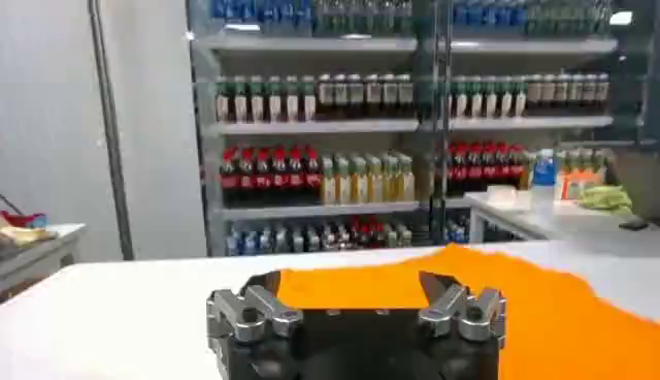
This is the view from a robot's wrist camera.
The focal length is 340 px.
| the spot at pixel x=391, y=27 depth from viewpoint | 148 centimeters |
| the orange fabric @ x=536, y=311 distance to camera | 53 centimeters |
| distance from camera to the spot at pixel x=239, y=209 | 144 centimeters |
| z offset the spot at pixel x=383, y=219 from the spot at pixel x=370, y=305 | 116 centimeters |
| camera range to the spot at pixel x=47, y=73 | 181 centimeters |
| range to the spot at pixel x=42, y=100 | 183 centimeters |
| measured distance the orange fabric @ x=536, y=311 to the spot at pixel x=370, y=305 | 26 centimeters |
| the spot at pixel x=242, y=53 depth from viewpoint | 149 centimeters |
